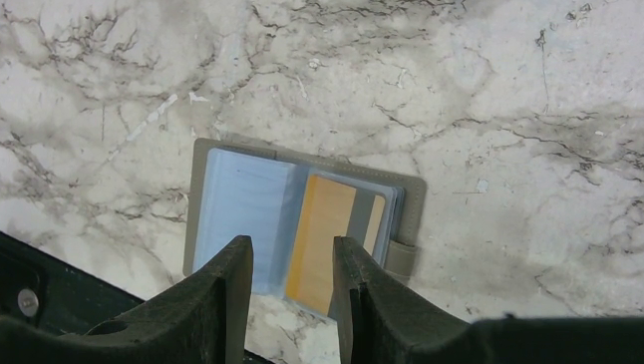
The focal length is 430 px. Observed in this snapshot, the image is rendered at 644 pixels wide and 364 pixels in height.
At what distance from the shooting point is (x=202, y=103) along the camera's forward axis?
1.053ft

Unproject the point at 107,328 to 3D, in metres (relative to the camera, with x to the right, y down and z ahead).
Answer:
(-0.036, 0.024, 0.070)

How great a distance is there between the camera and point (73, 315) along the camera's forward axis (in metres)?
0.397

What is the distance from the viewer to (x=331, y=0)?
0.911 ft

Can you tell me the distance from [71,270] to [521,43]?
0.408m

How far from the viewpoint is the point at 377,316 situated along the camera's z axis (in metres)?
0.079

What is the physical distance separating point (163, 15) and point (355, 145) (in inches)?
7.20

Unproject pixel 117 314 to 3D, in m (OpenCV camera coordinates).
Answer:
(-0.182, 0.118, 0.375)

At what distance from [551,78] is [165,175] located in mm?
274

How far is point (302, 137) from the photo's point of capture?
29.2 centimetres

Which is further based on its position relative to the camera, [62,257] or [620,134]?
[62,257]

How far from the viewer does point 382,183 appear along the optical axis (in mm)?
270

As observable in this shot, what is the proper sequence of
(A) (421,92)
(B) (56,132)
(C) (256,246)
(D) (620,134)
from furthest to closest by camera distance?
1. (B) (56,132)
2. (C) (256,246)
3. (A) (421,92)
4. (D) (620,134)

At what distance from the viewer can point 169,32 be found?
328mm

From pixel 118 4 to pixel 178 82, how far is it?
8.9cm

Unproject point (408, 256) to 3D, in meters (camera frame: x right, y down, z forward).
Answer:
(0.051, 0.045, 0.259)

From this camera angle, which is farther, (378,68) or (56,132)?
(56,132)

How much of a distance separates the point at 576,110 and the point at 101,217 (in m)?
0.364

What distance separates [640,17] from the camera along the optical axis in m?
0.217

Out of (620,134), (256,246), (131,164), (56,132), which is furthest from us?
(56,132)

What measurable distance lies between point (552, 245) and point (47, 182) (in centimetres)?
41.7

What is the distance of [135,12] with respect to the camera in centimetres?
34.0

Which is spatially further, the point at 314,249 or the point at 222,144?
the point at 222,144
